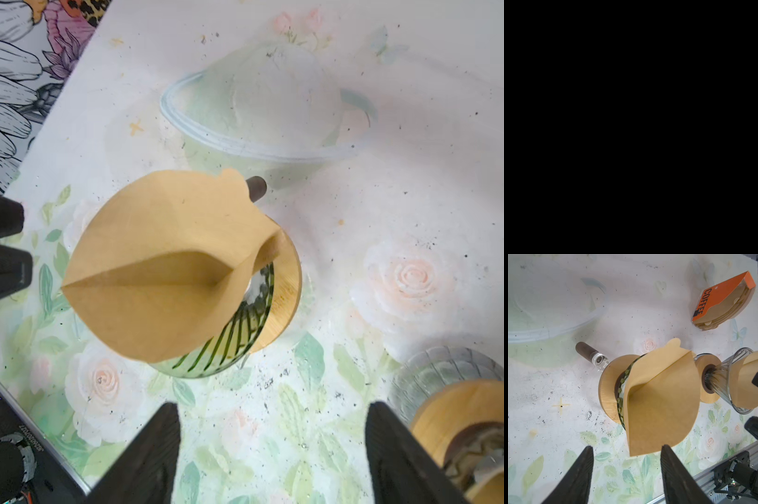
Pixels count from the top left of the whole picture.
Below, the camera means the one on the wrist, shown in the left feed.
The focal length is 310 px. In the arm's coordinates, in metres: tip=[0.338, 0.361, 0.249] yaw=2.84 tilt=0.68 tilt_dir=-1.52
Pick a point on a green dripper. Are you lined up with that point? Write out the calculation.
Green dripper: pixel (235, 345)
Going straight down, the gripper lands at: (332, 333)
Gap right in the image ~ -0.031 m
Gap up in the image ~ 0.012 m (measured in the arm's xy plane; from this camera angle, the point appears below the landing spot)
Image right, in the arm's axes = (cos(yaw), sin(yaw)) = (cos(2.84), sin(2.84)) = (-0.955, 0.297)
Image up, in the arm's axes = (-sin(yaw), cos(yaw)) = (-0.297, -0.955)
Move = gap right * image right + gap up * image up = -0.031 * (-0.955, 0.297) + 0.012 * (-0.297, -0.955) = (0.026, -0.021) m
Target = tip + move = (0.338, 0.361) + (0.026, -0.021) = (0.364, 0.340) m
Length of the move = sqrt(0.026**2 + (-0.021)**2) = 0.033 m
Lined up (within 0.02 m)? 0.033 >= 0.02, so no
